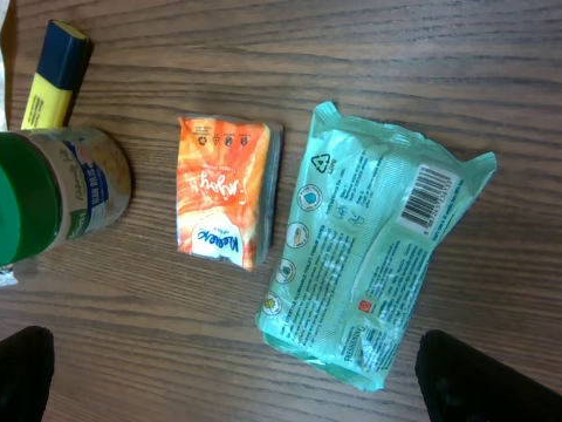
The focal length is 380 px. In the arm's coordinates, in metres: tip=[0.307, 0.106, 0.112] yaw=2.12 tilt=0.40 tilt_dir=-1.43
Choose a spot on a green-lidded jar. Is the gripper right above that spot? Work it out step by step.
Green-lidded jar: pixel (32, 186)
Spot straight below the gripper: (312, 232)
Gap right in the picture ≈ -0.122 m
Gap up in the picture ≈ 0.021 m
Picture right, in the arm's axes = (cos(yaw), sin(yaw)) = (cos(2.12), sin(2.12)) = (-0.522, 0.853)
Picture up, in the arm's axes = (-sin(yaw), cos(yaw)) = (-0.853, -0.522)
Move = gap right × picture right + gap up × picture up = -0.122 × (-0.522, 0.853) + 0.021 × (-0.853, -0.522) = (0.046, -0.115) m
Goal = tip + move = (0.307, 0.106) + (0.046, -0.115) = (0.353, -0.009) m
Length of the move = √(0.046² + (-0.115)²) = 0.124 m
Lined up (within 0.02 m)? 0.124 ≥ 0.02, so no
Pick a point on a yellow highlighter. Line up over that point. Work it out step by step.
Yellow highlighter: pixel (66, 52)
Spot straight below the gripper: (312, 232)
Gap right in the picture ≈ -0.150 m
Gap up in the picture ≈ 0.087 m
Picture right, in the arm's axes = (cos(yaw), sin(yaw)) = (cos(2.12), sin(2.12)) = (-0.522, 0.853)
Picture up, in the arm's axes = (-sin(yaw), cos(yaw)) = (-0.853, -0.522)
Move = gap right × picture right + gap up × picture up = -0.150 × (-0.522, 0.853) + 0.087 × (-0.853, -0.522) = (0.004, -0.173) m
Goal = tip + move = (0.307, 0.106) + (0.004, -0.173) = (0.311, -0.067) m
Length of the move = √(0.004² + (-0.173)²) = 0.173 m
Lined up before moving (within 0.02 m)? 0.173 ≥ 0.02, so no
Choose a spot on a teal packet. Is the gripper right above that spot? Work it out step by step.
Teal packet: pixel (388, 191)
Spot straight below the gripper: (312, 232)
Gap right in the picture ≈ 0.032 m
Gap up in the picture ≈ 0.022 m
Picture right, in the arm's axes = (cos(yaw), sin(yaw)) = (cos(2.12), sin(2.12)) = (-0.522, 0.853)
Picture up, in the arm's axes = (-sin(yaw), cos(yaw)) = (-0.853, -0.522)
Move = gap right × picture right + gap up × picture up = 0.032 × (-0.522, 0.853) + 0.022 × (-0.853, -0.522) = (-0.035, 0.016) m
Goal = tip + move = (0.307, 0.106) + (-0.035, 0.016) = (0.272, 0.122) m
Length of the move = √((-0.035)² + 0.016²) = 0.038 m
Lined up (within 0.02 m)? 0.038 ≥ 0.02, so no
